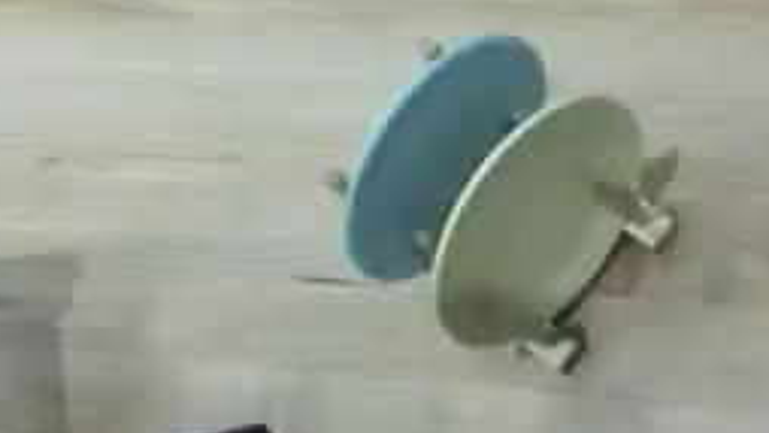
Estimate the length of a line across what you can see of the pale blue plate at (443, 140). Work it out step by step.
Real size ≈ 10.5 cm
Edges: (355, 261), (512, 38)
Size in pixels = √((512 − 355)² + (261 − 38)²) = 273 px
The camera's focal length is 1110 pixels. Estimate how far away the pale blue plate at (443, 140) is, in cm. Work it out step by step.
Depth = focal length × real size ÷ size in pixels = 1110 × 10.5 ÷ 273 = 42.7 cm
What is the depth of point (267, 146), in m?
0.555
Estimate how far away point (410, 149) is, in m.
0.417
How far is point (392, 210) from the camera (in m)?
0.431
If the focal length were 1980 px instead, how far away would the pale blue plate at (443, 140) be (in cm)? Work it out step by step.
Depth = focal length × real size ÷ size in pixels = 1980 × 10.5 ÷ 273 = 76.2 cm
